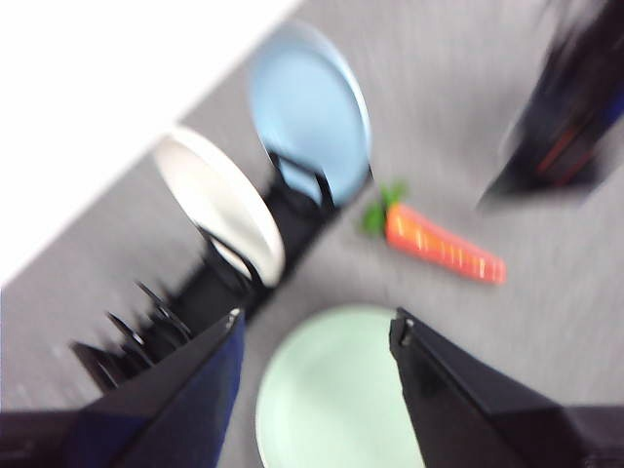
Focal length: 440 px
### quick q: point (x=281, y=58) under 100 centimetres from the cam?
yes

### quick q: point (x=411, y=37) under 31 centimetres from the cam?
no

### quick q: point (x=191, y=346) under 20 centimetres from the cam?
yes

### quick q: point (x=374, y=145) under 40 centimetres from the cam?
no

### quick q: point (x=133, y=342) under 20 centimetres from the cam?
no

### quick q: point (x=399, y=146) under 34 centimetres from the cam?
no

